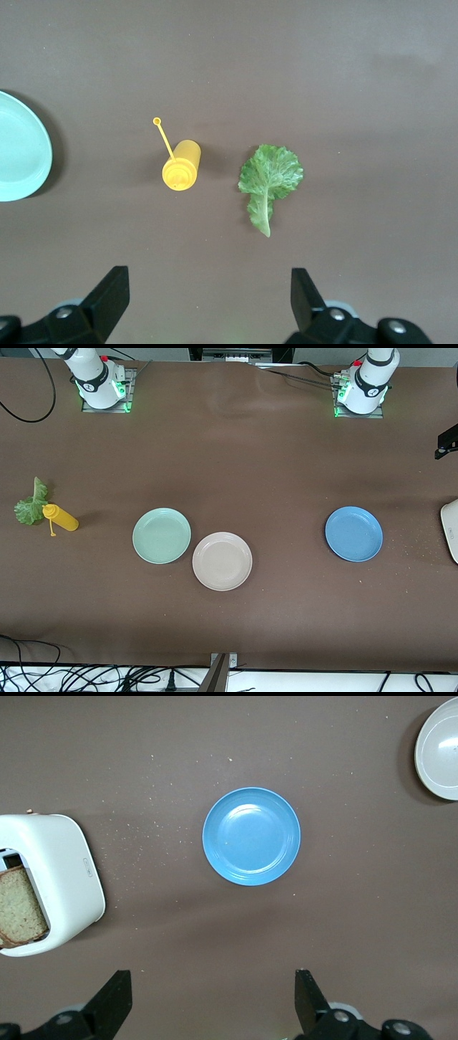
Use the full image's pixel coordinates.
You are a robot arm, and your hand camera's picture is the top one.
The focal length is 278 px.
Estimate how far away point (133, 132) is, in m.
0.50
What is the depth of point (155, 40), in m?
0.46
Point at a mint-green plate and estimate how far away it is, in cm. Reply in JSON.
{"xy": [18, 154], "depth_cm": 49.1}
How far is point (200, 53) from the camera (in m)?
0.47
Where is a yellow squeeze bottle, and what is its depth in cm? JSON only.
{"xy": [180, 165], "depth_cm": 36.8}
